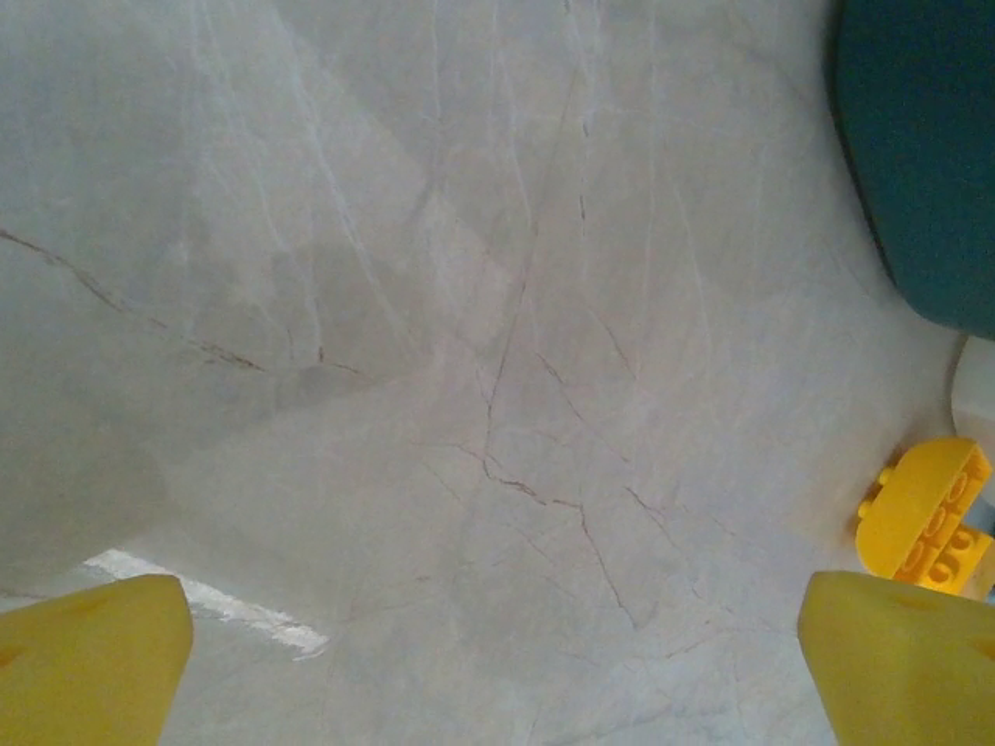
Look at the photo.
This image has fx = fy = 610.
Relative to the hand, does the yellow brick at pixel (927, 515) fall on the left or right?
Right

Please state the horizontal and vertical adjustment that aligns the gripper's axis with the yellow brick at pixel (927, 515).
164 mm to the right and 74 mm down

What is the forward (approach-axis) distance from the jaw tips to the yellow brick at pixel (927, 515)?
112 mm

